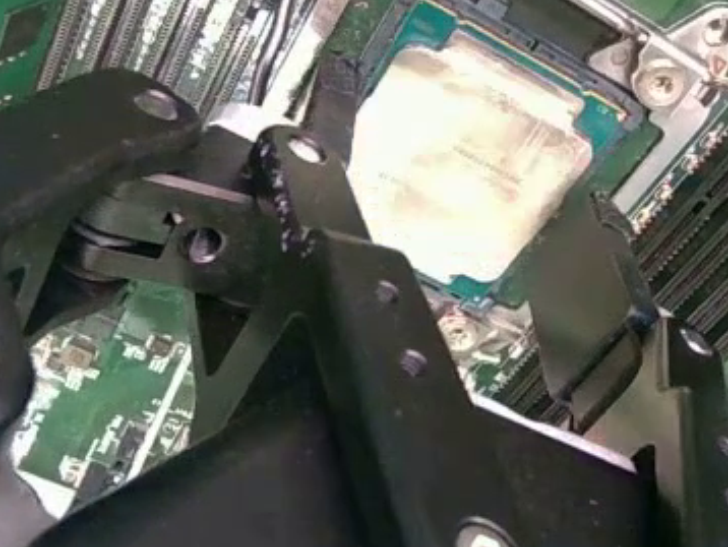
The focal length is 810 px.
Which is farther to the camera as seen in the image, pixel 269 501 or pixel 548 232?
pixel 548 232

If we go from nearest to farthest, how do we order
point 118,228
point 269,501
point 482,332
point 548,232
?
point 269,501, point 118,228, point 548,232, point 482,332

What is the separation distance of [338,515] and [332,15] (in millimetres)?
101

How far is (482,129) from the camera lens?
148mm

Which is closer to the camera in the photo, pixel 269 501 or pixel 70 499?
pixel 269 501

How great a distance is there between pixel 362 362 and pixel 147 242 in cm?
4.1

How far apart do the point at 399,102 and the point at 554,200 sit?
3.7cm

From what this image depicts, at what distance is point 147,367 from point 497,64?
0.11m

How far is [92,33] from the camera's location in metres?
0.15

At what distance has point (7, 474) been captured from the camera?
6.6 centimetres

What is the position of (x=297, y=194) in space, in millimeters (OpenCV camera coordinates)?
(-8, -10, 103)

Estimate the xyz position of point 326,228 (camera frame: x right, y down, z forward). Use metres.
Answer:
(-0.004, -0.005, 0.098)

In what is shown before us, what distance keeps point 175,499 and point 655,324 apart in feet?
0.27

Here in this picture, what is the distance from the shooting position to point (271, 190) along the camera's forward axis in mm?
105

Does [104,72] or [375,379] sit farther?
[104,72]

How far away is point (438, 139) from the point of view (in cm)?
15.0

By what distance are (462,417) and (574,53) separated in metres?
0.09

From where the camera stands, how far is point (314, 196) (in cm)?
10.3

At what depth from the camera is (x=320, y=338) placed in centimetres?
8.4

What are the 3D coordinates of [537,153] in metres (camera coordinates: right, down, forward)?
(0.033, -0.023, 0.150)

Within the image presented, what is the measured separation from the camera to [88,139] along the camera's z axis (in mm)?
92

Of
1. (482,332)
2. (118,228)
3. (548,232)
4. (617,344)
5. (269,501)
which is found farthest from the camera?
(482,332)

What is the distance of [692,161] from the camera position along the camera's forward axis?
0.16m
